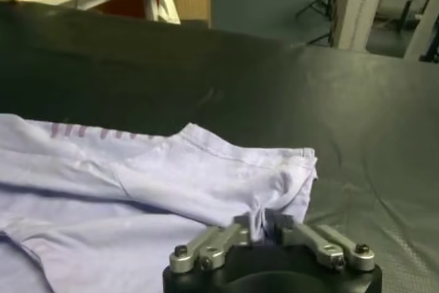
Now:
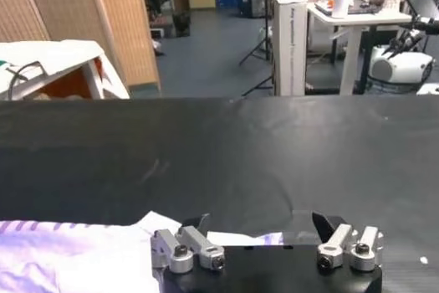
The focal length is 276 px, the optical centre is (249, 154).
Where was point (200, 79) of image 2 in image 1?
[252, 25]
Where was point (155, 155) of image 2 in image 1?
[210, 84]
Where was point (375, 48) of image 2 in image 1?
out of view
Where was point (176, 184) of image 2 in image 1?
[227, 115]
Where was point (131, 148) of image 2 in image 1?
[187, 74]
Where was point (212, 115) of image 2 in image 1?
[271, 57]
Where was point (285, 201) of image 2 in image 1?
[334, 152]
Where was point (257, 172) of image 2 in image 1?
[309, 119]
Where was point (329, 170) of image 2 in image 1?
[385, 132]
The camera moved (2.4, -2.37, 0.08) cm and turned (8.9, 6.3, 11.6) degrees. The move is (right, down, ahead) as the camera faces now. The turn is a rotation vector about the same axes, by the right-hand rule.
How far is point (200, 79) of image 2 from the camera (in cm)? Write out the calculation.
In image 1: (252, 25)
Lens distortion: small
With the camera's turn undone = (252, 25) rotated by (-8.9, -6.3, -11.6) degrees = (202, 78)
Parallax in x = 202 - 200 = 2 px, too small to triangulate
Estimated depth ≈ 292.3 cm
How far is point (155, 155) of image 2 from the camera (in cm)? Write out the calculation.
In image 1: (210, 84)
Lens distortion: small
With the camera's turn undone = (210, 84) rotated by (-8.9, -6.3, -11.6) degrees = (171, 139)
Parallax in x = 171 - 155 = 16 px
Pixels from centre = 171 - 249 = -78 px
Depth = (focal length · move right - pixels from centre · move ahead) / parallax = (276 · 2.4 - (-78) · 0.08) / 16 = (662.4 - (-6.24)) / 16 = 668.64 / 16 = 41.8 cm
